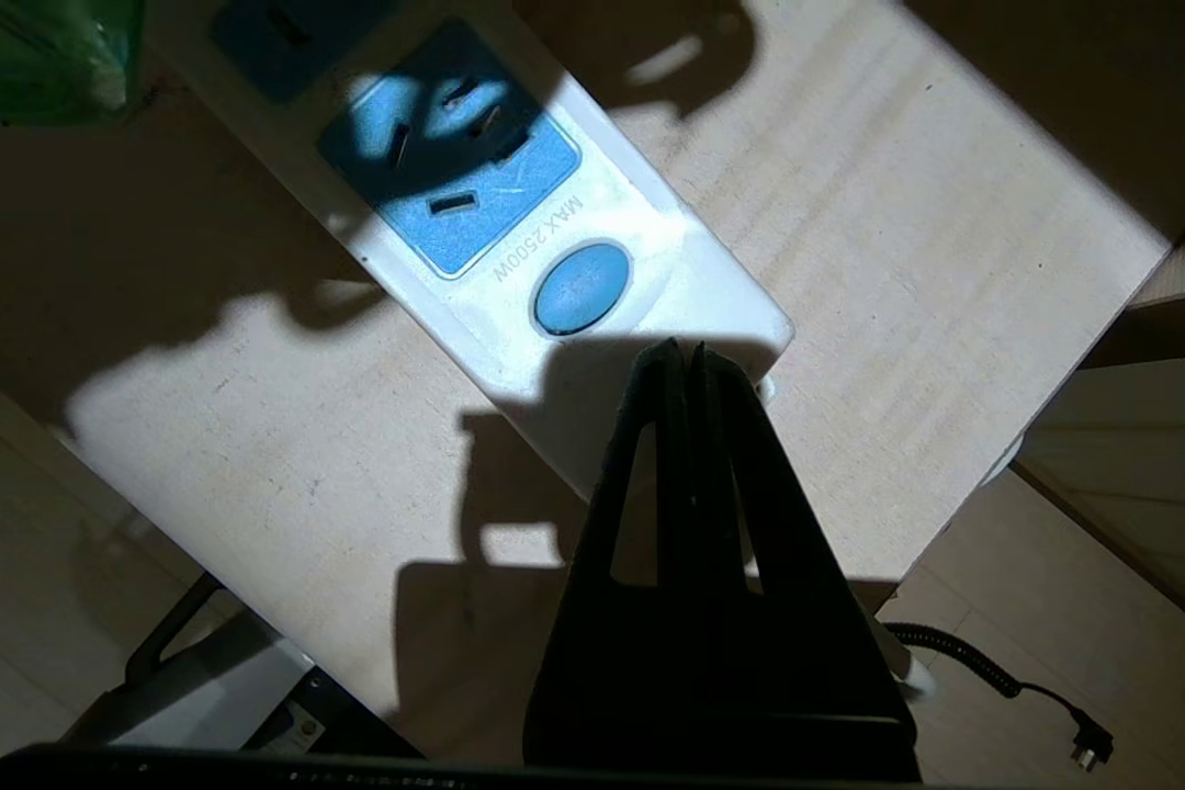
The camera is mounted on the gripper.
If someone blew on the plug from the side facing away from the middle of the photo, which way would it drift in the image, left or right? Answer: left
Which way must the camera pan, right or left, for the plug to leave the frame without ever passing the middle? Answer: left
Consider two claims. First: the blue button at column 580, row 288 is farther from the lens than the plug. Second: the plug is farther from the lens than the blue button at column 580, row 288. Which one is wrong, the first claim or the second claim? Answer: the first claim
